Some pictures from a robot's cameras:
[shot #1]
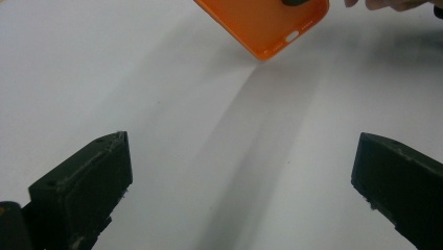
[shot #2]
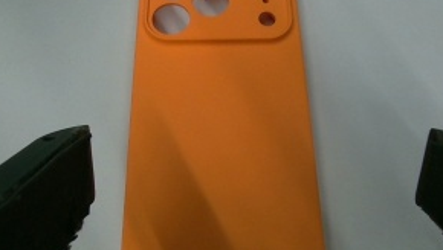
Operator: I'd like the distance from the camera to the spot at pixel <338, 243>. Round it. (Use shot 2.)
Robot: about 13 centimeters
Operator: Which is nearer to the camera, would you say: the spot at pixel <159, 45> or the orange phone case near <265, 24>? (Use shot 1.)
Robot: the orange phone case near <265, 24>
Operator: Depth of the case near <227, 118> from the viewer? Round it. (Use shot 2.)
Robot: about 14 centimeters
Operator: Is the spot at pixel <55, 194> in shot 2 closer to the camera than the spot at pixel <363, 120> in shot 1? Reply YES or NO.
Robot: YES
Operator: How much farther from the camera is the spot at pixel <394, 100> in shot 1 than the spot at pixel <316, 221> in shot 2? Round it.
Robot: 10 centimeters
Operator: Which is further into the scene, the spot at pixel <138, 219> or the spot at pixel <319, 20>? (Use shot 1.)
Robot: the spot at pixel <319, 20>
